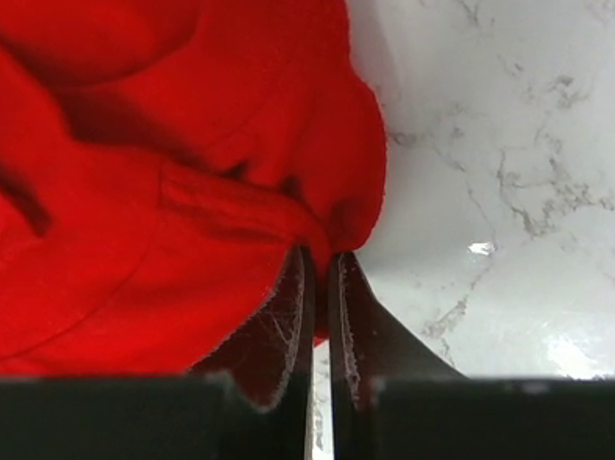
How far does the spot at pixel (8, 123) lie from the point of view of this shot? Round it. I'd estimate 15 centimetres.
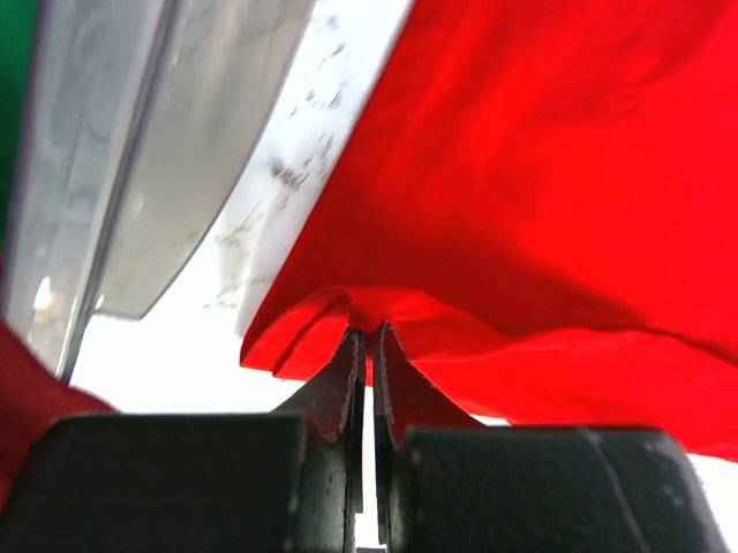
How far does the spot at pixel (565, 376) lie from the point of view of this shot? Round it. I'd estimate 26 centimetres.
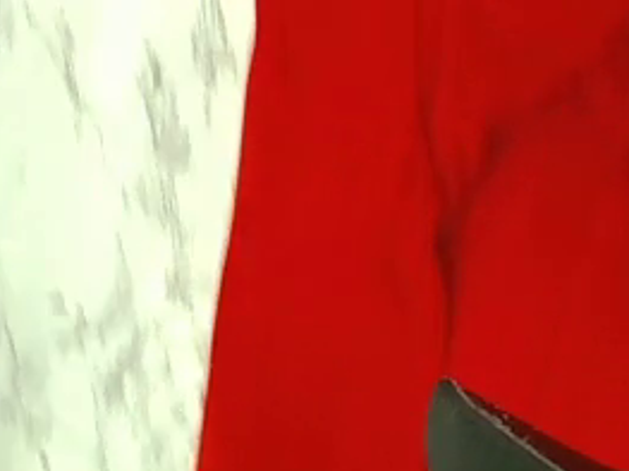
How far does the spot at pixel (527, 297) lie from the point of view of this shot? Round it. I'd estimate 36 centimetres.
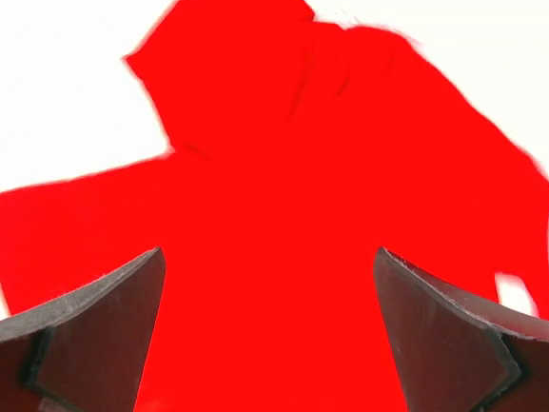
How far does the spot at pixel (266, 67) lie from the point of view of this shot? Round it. I'd estimate 32 centimetres.
